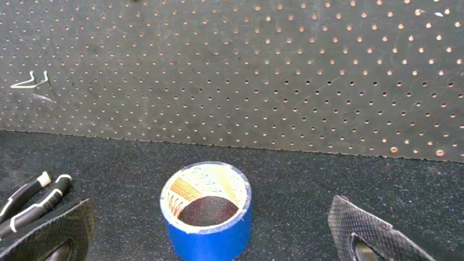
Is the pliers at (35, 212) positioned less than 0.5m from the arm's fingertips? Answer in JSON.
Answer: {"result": true}
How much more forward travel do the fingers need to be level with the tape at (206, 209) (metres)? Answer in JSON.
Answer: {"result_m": 0.136}
